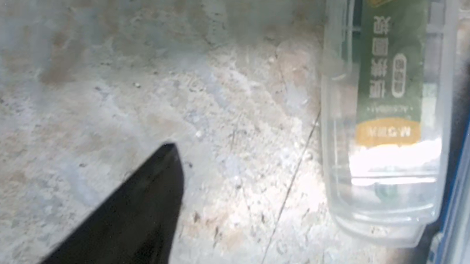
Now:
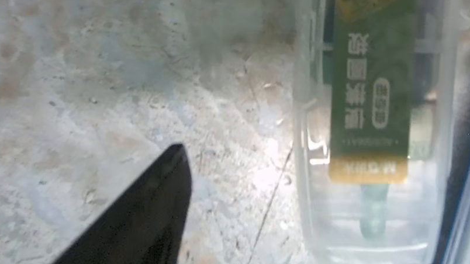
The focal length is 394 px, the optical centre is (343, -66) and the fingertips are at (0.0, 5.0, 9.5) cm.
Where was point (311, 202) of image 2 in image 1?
[338, 168]
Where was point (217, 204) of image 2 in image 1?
[245, 180]
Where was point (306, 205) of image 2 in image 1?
[331, 173]
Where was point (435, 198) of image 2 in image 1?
[441, 160]
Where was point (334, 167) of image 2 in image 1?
[360, 132]
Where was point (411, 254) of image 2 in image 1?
[421, 214]
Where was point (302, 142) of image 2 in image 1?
[331, 113]
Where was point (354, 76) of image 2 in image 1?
[378, 52]
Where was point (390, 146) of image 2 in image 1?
[406, 112]
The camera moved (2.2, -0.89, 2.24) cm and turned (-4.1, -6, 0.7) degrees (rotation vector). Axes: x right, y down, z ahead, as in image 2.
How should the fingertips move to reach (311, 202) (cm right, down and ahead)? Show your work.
Match in image 1: (338, 168)
Lens distortion: small
Corrected for the turn = (338, 168) rotated by (4.1, 6, -0.7) degrees = (381, 132)
Disparity in x = 381 - 311 = 70 px
Pixels from centre = 381 - 343 = 38 px
Depth = (focal length · move right - pixels from centre · move ahead) / disparity = (394 · 2.2 - 38 · 2.24) / 70 = (866.8 - 85.12) / 70 = 781.68 / 70 = 11.2 cm
Right of the camera ≈ -0.9 cm
Down from the camera ≈ 7.2 cm
From the fingertips = (right, down, depth) - fingertips = (-0.9, 7.2, 11.2) - (0.0, 5.0, 9.5) = (-0.9, 2.2, 1.7) cm
Is that point where the fingertips would close? no
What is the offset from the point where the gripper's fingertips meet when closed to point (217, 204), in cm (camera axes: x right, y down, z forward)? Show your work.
Match in image 1: (245, 180)
Lens distortion: small
Corrected for the turn = (245, 180) rotated by (4.1, 6, -0.7) degrees = (294, 139)
Disparity in x = 294 - 217 = 77 px
Pixels from centre = 294 - 343 = -49 px
Depth = (focal length · move right - pixels from centre · move ahead) / disparity = (394 · 2.2 - (-49) · 2.24) / 77 = (866.8 - (-109.76)) / 77 = 976.56 / 77 = 12.7 cm
Right of the camera ≈ -4.1 cm
Down from the camera ≈ 8.2 cm
From the fingertips = (right, down, depth) - fingertips = (-4.1, 8.2, 12.7) - (0.0, 5.0, 9.5) = (-4.1, 3.2, 3.2) cm
Is that point where the fingertips would close? no
